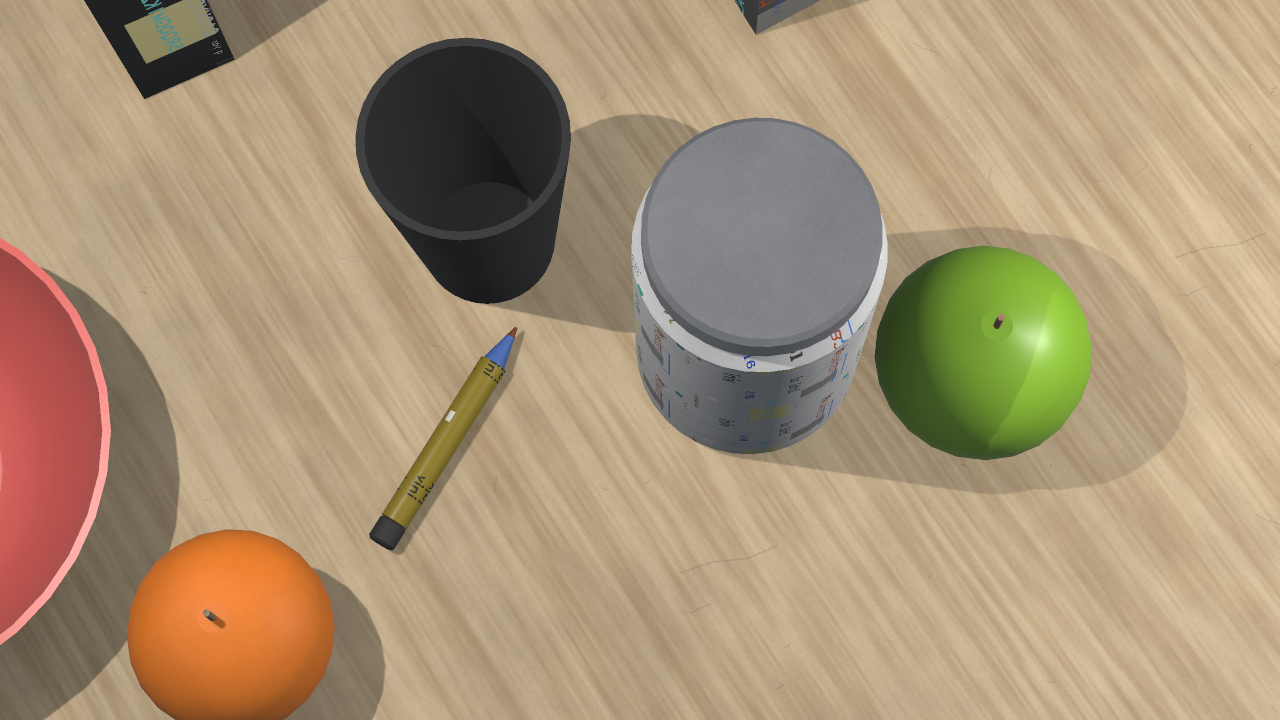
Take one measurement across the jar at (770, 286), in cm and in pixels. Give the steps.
Actual size ≈ 8.0 cm
Endpoints: (633, 286), (881, 286)
Apparent size = 881 - 633 = 248 px
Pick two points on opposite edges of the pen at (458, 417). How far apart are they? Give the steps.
Actual size ≈ 9.7 cm
Endpoints: (379, 544), (516, 327)
Apparent size = √((516 - 379)² + (544 - 327)²) = 257 px
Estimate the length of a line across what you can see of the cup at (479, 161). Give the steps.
Actual size ≈ 7.1 cm
Endpoints: (396, 225), (562, 99)
Apparent size = √((562 - 396)² + (225 - 99)²) = 208 px
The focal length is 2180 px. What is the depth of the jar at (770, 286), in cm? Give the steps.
Distance from the camera = focal length · actual size / apparent size = 2180 · 8.0 / 248 = 70.3 cm
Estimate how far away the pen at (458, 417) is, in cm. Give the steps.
Distance from the camera = focal length · actual size / apparent size = 2180 · 9.7 / 257 = 82.3 cm
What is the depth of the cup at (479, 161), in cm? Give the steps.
Distance from the camera = focal length · actual size / apparent size = 2180 · 7.1 / 208 = 74.4 cm
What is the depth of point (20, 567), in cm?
79.2
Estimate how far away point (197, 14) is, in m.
0.81
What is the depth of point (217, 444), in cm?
81.9
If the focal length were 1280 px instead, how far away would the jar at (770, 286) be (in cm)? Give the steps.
Distance from the camera = focal length · actual size / apparent size = 1280 · 8.0 / 248 = 41.3 cm
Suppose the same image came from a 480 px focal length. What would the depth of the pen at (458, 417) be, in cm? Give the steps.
Distance from the camera = focal length · actual size / apparent size = 480 · 9.7 / 257 = 18.1 cm
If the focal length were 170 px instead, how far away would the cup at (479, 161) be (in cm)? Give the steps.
Distance from the camera = focal length · actual size / apparent size = 170 · 7.1 / 208 = 5.8 cm
